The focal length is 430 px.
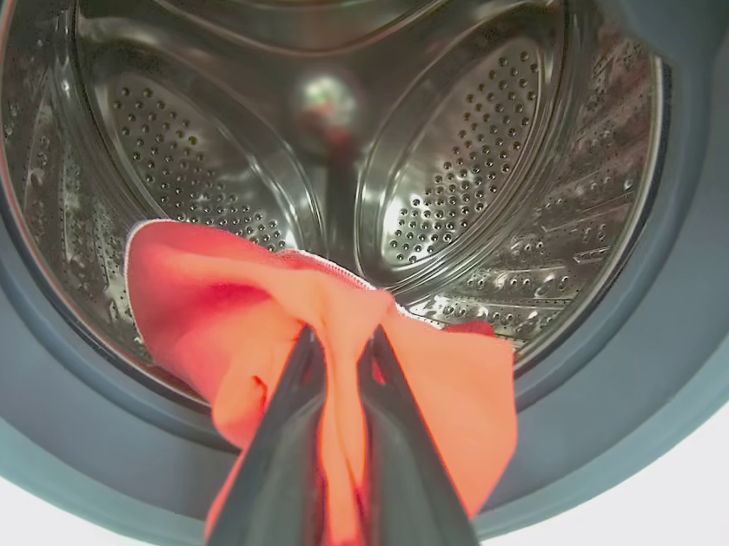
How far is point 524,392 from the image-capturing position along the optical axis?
224 millimetres

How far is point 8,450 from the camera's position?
158 mm

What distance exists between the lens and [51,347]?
0.202 m

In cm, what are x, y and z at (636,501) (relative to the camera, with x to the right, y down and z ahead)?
(14.4, 12.1, 22.2)

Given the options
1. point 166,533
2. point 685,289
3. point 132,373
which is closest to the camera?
point 685,289

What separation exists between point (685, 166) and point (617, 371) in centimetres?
8.7

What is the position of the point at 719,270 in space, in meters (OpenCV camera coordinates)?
(0.124, -0.001, 0.151)

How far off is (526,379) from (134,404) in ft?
0.693

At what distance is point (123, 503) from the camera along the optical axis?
18.1cm

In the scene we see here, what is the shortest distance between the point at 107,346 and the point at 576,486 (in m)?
0.254

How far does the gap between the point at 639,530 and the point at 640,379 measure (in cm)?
11.2

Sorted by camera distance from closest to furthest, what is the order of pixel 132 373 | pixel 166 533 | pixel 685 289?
pixel 685 289
pixel 166 533
pixel 132 373

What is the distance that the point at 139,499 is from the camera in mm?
182

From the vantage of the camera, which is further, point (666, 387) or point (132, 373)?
point (132, 373)

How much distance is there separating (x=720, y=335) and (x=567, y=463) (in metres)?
0.082

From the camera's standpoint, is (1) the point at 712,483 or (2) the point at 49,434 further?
(1) the point at 712,483

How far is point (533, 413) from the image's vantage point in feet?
0.695

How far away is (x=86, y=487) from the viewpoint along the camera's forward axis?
17.4 centimetres

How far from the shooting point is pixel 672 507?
21.7 cm

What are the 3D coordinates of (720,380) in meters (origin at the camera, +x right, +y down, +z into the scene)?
(0.139, 0.042, 0.166)

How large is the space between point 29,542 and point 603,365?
11.47 inches

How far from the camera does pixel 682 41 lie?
0.450 feet
